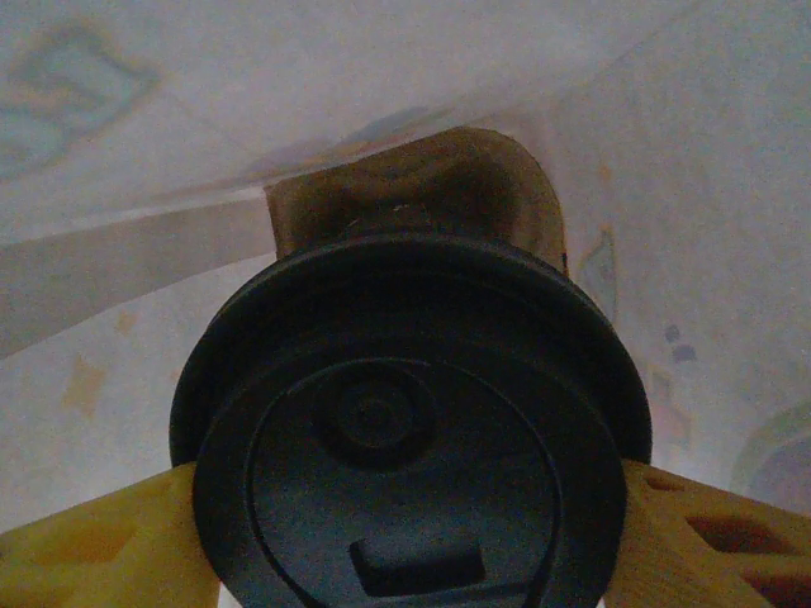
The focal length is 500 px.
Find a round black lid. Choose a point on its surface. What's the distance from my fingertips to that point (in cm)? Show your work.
Where the fingertips would meet: at (407, 493), depth ≈ 9.3 cm
Round black lid: at (409, 411), depth ≈ 7.4 cm
Ahead = object depth - fingertip depth = 7.4 - 9.3 = -1.9 cm
Right of the fingertips ≈ 0.0 cm
Down from the fingertips ≈ -1.9 cm
Straight-line distance = √(ahead² + right² + down²) = √((-1.9)² + 0.0² + (-1.9)²) = 2.7 cm
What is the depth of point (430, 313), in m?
0.07
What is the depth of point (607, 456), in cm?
7.1
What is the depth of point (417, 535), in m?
0.08
